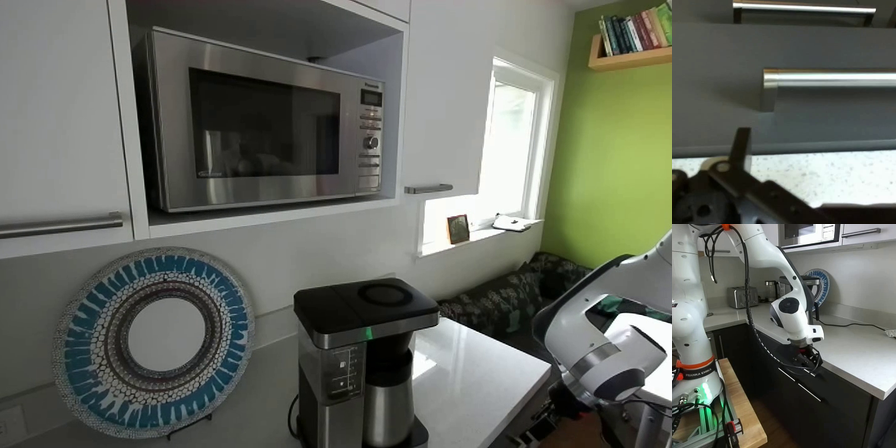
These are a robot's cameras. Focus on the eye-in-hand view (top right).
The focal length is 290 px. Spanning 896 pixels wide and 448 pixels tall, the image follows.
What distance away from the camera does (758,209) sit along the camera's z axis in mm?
87

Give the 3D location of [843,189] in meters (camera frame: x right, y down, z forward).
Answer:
(0.040, 0.052, 0.202)

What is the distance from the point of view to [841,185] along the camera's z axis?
203 millimetres

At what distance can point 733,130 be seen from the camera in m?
0.22

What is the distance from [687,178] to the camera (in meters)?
0.11

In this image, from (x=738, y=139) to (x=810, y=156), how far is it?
9.1 centimetres

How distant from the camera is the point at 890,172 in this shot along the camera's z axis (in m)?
0.22

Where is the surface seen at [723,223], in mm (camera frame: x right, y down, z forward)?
(-23, 43, 114)

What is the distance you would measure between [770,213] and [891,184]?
150mm

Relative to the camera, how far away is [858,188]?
0.668 ft

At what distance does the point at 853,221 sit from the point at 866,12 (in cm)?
32.0

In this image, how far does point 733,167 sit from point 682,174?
19 mm

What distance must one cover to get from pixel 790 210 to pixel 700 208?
1.81 inches

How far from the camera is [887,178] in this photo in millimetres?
212

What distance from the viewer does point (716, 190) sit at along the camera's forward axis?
0.364 feet

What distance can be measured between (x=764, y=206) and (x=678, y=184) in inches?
1.36

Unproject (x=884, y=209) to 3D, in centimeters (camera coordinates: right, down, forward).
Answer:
(3.2, 3.1, 9.6)

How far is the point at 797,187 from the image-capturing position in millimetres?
200
